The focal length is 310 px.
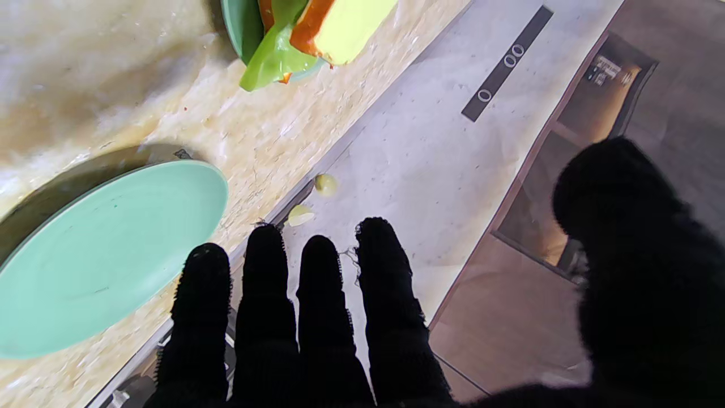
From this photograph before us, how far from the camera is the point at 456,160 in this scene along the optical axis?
624 mm

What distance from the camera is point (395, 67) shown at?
558 mm

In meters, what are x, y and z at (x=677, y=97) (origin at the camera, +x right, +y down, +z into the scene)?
(0.763, -0.244, 0.703)

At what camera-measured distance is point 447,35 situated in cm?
70.9

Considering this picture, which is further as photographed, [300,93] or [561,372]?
[561,372]

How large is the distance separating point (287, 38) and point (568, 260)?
62.6 centimetres

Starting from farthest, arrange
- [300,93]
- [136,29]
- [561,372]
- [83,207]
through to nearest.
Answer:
[561,372] → [300,93] → [83,207] → [136,29]

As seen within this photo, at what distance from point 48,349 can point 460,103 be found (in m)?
0.72

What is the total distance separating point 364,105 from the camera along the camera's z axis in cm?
55.4

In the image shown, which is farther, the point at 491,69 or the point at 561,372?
the point at 491,69

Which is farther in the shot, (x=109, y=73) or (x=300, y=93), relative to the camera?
(x=300, y=93)

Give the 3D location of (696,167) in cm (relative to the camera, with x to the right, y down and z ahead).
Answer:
(76.2, -7.6, 66.2)

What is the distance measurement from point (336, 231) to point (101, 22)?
1.485 ft

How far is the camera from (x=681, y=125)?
27.02 inches

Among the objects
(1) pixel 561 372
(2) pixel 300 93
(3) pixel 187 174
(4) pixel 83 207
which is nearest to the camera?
(4) pixel 83 207

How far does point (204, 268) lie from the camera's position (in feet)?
0.38

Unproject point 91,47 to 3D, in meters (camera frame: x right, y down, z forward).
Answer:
(-0.117, -0.070, 0.139)

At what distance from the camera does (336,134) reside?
53.2 cm

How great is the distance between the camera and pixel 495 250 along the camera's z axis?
0.57 meters

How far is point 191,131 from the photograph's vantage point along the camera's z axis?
0.23 metres

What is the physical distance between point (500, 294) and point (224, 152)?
1.688 feet

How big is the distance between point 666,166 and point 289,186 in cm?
80.7

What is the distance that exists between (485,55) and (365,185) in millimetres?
431
